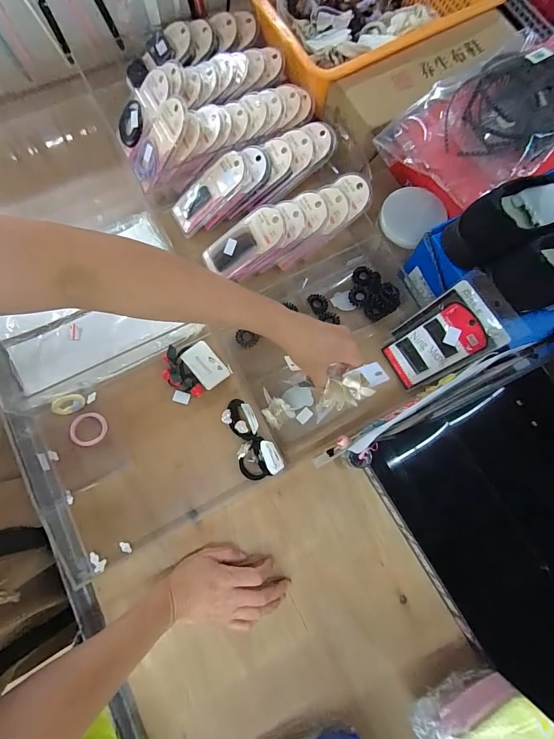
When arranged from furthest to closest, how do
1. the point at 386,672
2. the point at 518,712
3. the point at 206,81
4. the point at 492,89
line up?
the point at 206,81 → the point at 492,89 → the point at 386,672 → the point at 518,712

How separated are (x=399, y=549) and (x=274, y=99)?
697mm

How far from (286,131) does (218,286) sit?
38.5cm

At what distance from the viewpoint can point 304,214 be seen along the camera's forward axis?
0.530 metres

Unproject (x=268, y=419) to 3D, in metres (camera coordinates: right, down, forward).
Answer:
(-0.012, 0.070, 0.502)

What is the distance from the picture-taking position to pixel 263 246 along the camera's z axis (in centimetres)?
52.9

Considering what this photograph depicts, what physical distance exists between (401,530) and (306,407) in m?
0.207

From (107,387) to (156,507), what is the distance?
185 millimetres

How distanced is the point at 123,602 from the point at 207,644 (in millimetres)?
119

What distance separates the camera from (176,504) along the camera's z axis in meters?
0.492

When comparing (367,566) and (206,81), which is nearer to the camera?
(367,566)

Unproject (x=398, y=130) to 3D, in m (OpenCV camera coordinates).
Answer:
(0.174, -0.342, 0.514)

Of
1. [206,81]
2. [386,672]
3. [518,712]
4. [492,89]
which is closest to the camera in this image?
[518,712]

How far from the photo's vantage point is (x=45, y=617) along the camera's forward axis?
47.0cm

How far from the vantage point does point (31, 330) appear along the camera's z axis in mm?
529

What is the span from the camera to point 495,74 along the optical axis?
49.5 cm

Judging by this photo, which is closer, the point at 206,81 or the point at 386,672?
the point at 386,672

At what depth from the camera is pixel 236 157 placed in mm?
544

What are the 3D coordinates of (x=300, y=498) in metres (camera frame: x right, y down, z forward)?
(0.033, 0.181, 0.502)

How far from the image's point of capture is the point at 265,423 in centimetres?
51.1

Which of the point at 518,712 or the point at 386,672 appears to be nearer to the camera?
the point at 518,712

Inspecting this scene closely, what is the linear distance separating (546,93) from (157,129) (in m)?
0.546

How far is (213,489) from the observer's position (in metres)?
0.499
